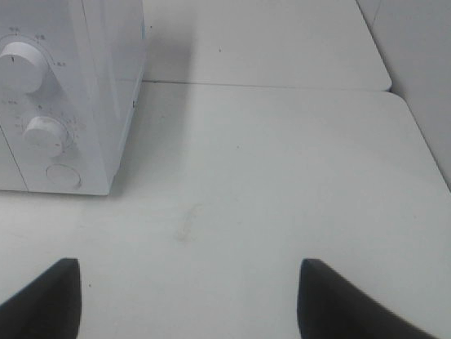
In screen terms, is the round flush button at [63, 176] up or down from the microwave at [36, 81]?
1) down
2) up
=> 1
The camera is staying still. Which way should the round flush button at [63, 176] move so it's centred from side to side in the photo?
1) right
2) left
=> 1
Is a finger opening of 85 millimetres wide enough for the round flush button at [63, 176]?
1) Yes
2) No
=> 1
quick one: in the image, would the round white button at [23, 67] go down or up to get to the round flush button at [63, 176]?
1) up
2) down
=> 2
